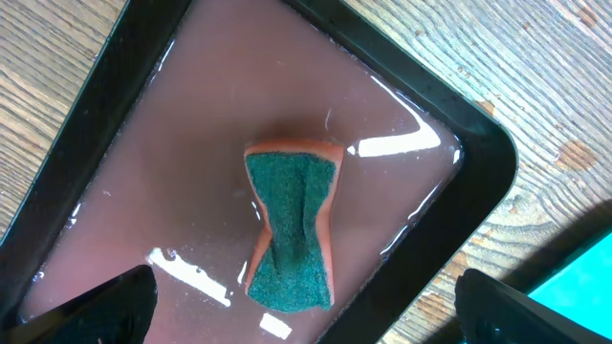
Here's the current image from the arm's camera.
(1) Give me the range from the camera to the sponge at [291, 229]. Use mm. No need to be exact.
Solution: 163
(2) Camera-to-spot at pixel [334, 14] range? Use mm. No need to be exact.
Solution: 143
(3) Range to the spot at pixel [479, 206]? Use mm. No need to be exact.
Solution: 154
